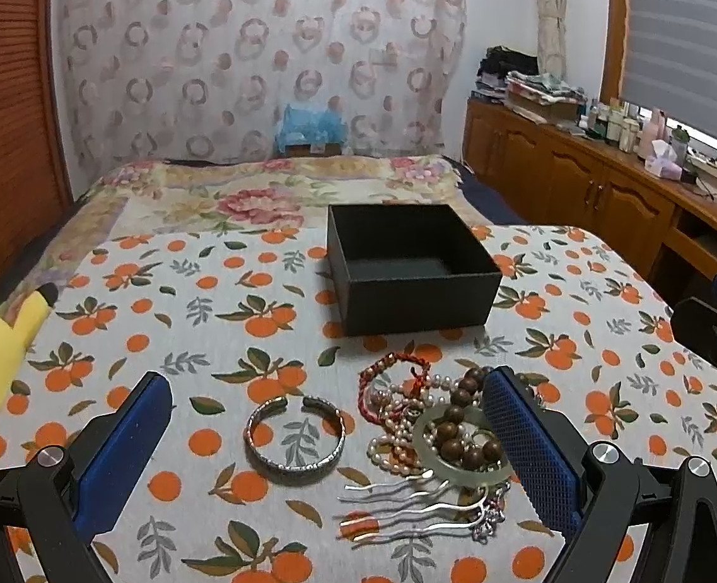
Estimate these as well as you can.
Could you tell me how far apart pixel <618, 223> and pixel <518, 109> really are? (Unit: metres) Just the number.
0.87

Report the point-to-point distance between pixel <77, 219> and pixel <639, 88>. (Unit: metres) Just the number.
2.45

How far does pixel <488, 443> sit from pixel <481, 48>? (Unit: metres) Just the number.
2.45

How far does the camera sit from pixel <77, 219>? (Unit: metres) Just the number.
0.90

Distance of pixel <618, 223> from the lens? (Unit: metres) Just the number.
1.25

